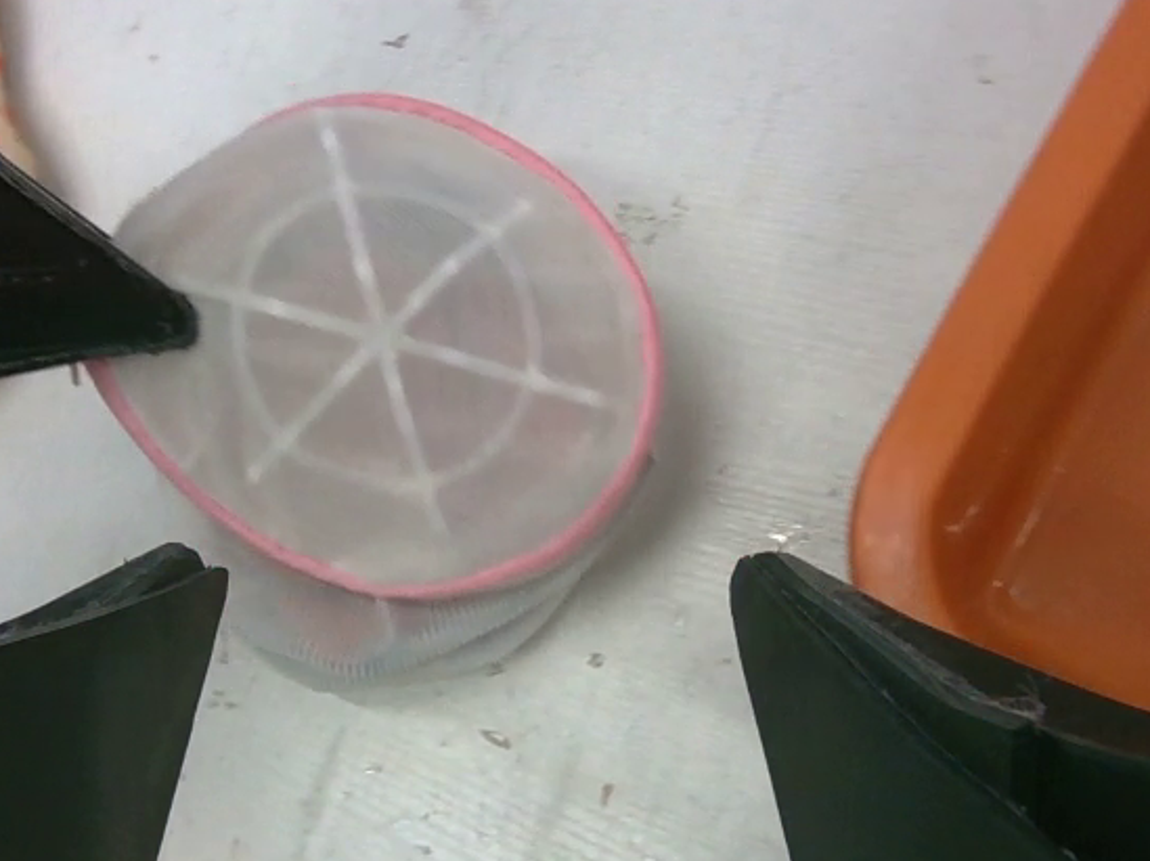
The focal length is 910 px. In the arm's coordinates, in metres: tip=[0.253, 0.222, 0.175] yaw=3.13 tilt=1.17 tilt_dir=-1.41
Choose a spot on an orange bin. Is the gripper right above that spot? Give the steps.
Orange bin: pixel (1121, 501)
Where the gripper would land: (668, 634)
Offset right in the image ≈ 0.135 m
Offset up in the image ≈ 0.034 m
Image right, in the arm's axes = (cos(yaw), sin(yaw)) = (cos(3.13), sin(3.13)) = (-1.000, 0.012)
Image up, in the arm's axes = (-sin(yaw), cos(yaw)) = (-0.012, -1.000)
Move = offset right * image right + offset up * image up = 0.135 * (-1.000, 0.012) + 0.034 * (-0.012, -1.000) = (-0.135, -0.032) m
New position = tip + move = (0.253, 0.222) + (-0.135, -0.032) = (0.118, 0.190) m
Distance to move = sqrt((-0.135)^2 + (-0.032)^2) = 0.139 m
Lined up (within 0.02 m)? 0.139 >= 0.02, so no
